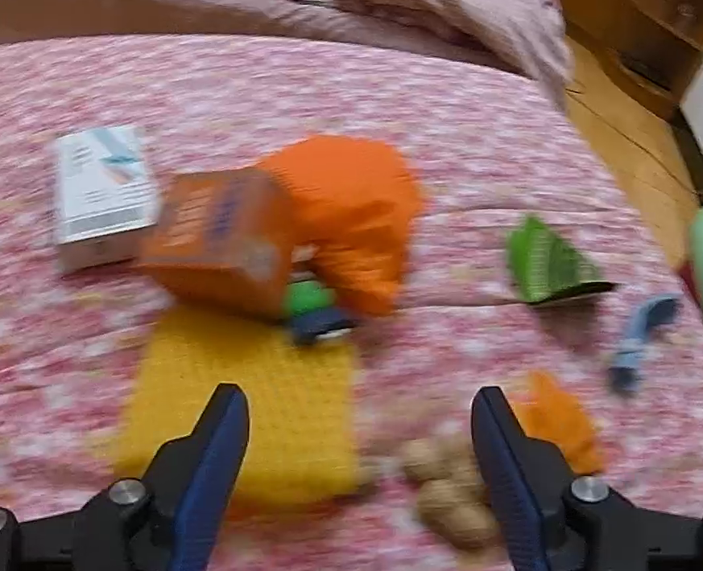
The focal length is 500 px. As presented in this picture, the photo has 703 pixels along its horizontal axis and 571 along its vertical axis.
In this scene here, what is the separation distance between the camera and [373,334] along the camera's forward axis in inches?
8.66

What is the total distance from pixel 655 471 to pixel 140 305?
0.835 ft

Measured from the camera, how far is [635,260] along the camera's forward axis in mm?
294

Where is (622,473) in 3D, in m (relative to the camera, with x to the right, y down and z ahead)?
(0.124, 0.088, 0.193)

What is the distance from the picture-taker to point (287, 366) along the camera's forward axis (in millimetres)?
183

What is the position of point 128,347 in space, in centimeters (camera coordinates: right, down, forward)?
(-9.3, 2.7, 19.2)

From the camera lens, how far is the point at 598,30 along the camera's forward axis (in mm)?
2345

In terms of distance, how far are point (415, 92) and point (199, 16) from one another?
0.622m

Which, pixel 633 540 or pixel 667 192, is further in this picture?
pixel 667 192

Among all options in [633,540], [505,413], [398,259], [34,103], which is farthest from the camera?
[34,103]

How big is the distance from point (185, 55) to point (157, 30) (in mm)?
598

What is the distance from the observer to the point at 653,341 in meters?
0.251

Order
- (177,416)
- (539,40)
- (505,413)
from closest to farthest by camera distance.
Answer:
(505,413)
(177,416)
(539,40)

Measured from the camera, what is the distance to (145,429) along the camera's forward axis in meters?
0.142

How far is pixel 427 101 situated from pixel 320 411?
0.286m

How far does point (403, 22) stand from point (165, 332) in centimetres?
74.5

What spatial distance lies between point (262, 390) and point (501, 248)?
0.167m

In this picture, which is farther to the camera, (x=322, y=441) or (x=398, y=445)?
(x=398, y=445)

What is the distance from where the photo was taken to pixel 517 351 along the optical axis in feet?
0.755

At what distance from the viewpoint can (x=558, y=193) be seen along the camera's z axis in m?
0.325

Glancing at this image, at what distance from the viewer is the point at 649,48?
6.896 feet

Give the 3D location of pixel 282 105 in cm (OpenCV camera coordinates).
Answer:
(-4.9, -12.4, 32.6)
